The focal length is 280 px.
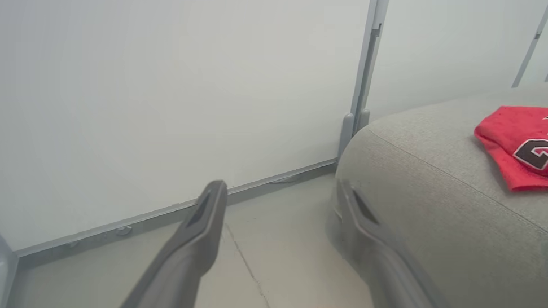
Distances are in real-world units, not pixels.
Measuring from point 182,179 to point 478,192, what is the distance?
2.010 ft

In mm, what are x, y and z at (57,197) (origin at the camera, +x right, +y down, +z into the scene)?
(-443, 89, 577)

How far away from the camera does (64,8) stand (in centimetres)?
43.2

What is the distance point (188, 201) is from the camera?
2.438 ft

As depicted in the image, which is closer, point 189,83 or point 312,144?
point 189,83

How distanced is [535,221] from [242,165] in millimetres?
615

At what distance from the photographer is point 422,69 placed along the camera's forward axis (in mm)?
939

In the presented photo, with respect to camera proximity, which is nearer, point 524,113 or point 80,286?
point 524,113

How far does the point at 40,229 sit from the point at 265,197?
53.6cm

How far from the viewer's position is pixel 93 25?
0.462 meters

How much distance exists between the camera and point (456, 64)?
39.84 inches

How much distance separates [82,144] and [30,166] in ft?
0.312

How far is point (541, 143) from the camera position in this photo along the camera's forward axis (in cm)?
34.7

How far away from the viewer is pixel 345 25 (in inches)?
27.89

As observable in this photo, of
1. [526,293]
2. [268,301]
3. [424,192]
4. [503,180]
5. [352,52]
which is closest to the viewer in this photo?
[526,293]

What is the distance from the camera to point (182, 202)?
736 millimetres

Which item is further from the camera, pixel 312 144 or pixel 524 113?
pixel 312 144

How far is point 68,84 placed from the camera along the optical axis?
48.8 cm

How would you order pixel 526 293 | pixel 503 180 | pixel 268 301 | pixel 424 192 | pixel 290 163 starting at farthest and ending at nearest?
pixel 290 163
pixel 268 301
pixel 424 192
pixel 503 180
pixel 526 293

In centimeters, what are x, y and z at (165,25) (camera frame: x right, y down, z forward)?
(-20.1, -24.0, 51.4)

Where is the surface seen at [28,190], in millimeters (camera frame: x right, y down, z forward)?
(-475, 71, 542)

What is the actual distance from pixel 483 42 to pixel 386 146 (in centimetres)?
89.9

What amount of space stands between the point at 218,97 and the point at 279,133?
21.3 centimetres
